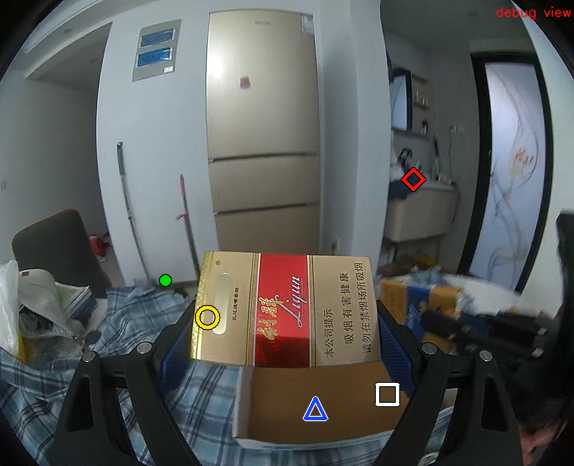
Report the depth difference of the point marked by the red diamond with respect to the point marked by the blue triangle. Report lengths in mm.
1006 millimeters.
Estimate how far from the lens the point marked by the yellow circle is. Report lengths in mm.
It's 91 millimeters away.
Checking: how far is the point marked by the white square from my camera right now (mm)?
195 millimeters, roughly.
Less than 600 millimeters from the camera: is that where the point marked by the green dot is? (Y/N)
N
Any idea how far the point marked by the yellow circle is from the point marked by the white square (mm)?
They're about 237 millimeters apart.
